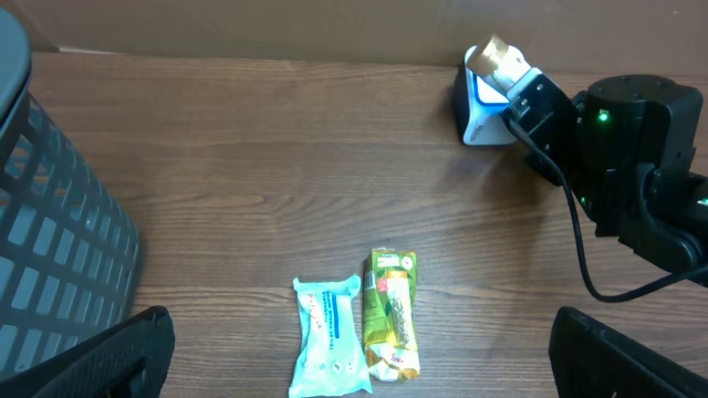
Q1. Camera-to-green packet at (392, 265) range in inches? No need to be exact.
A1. About 16 inches from the camera.

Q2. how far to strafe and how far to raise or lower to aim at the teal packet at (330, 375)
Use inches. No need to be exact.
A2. 1 inch left and 10 inches down.

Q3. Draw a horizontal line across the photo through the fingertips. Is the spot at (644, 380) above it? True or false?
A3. False.

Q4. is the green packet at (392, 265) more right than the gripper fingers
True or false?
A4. True.

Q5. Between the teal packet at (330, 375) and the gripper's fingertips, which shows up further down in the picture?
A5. The teal packet at (330, 375) is further down in the picture.

